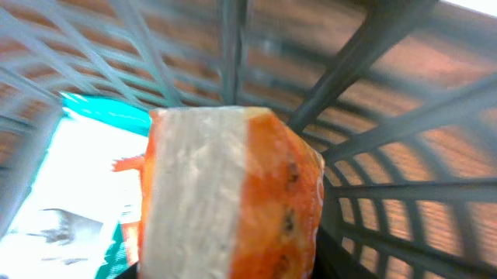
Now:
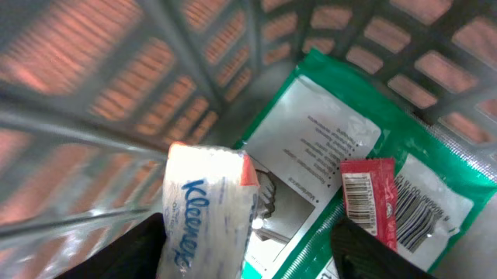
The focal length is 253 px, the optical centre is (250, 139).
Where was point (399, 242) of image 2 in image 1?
hidden
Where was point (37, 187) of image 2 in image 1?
out of view
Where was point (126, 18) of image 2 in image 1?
out of view
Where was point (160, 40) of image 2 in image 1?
out of view
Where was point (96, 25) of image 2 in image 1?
out of view
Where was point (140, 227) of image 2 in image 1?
on the gripper
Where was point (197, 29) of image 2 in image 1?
out of view
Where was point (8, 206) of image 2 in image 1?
out of view
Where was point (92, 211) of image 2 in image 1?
out of view
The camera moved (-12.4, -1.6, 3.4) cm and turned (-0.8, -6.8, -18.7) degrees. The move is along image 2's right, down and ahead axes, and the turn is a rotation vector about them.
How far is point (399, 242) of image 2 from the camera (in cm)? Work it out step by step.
Match in image 1: hidden, so can't triangulate
Depth by eye ≈ 14.3 cm
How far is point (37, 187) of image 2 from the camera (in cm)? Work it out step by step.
Match in image 1: out of view, so can't triangulate
Depth by eye ≈ 6.4 cm
